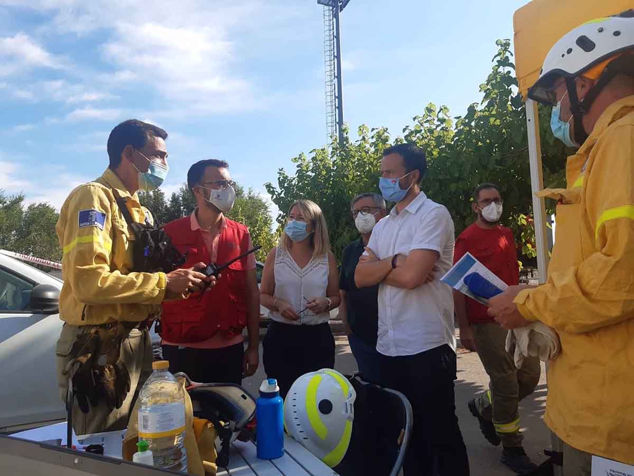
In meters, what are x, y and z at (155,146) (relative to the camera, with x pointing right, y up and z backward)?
(-0.95, 0.54, -2.81)

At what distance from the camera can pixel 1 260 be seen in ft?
13.1

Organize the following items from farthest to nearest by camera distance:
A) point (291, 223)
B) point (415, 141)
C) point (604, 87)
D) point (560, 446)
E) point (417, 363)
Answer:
point (415, 141)
point (291, 223)
point (417, 363)
point (560, 446)
point (604, 87)

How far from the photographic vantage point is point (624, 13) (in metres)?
1.90

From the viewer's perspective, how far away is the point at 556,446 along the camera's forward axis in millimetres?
2061

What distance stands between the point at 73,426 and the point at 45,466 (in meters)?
1.05

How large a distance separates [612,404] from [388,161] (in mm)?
1930

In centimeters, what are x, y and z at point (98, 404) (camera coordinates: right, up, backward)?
(-103, -78, -225)

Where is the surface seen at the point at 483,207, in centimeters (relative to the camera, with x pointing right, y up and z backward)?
(148, 27, -427)

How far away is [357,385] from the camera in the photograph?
216 centimetres

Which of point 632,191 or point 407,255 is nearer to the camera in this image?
point 632,191

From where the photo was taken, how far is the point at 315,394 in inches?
74.5

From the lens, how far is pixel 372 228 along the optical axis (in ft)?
13.6

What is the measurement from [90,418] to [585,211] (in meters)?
2.28

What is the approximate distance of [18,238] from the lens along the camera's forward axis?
35.4 m

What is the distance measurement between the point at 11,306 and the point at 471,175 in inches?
182

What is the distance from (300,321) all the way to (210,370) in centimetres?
78

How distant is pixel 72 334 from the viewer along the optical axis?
234 cm

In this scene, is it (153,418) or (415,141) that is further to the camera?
(415,141)

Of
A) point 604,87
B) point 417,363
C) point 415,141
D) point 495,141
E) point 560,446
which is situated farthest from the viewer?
point 415,141

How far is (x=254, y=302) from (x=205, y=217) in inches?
28.2

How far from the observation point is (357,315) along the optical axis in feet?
12.2

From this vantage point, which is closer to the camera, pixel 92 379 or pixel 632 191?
pixel 632 191
